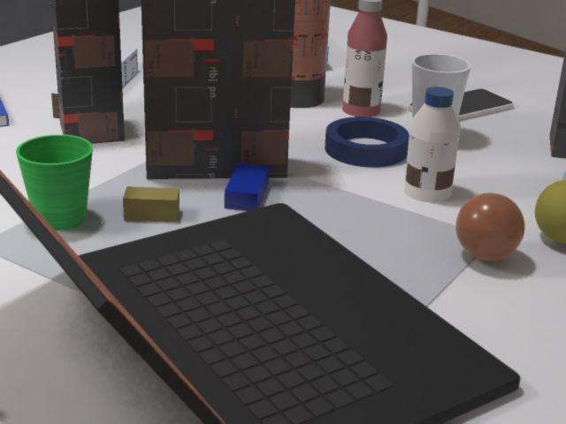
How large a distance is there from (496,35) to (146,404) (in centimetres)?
375.0

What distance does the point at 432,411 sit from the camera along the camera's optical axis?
2.309ft

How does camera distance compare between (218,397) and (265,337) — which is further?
(265,337)

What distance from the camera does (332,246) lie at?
3.020 ft

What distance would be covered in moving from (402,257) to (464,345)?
6.57 inches

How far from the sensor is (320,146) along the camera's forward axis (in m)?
1.17

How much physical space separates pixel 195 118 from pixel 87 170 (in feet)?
0.50

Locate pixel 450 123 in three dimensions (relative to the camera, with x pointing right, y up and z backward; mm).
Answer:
(180, 95, -1009)

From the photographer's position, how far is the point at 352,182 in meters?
1.08

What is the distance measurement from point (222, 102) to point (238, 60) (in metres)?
0.05

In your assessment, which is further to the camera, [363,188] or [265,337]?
[363,188]

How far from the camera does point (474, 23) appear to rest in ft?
14.29

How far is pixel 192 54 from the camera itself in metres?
1.00

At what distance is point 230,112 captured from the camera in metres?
1.04

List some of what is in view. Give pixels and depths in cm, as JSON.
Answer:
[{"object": "laptop", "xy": [277, 323], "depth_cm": 79.6}, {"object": "block", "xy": [151, 204], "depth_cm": 96.6}]

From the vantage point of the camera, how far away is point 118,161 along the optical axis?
1.11 metres

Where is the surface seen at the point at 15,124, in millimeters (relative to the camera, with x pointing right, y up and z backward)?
(-340, 112, -1194)

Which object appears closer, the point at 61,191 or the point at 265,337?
the point at 265,337
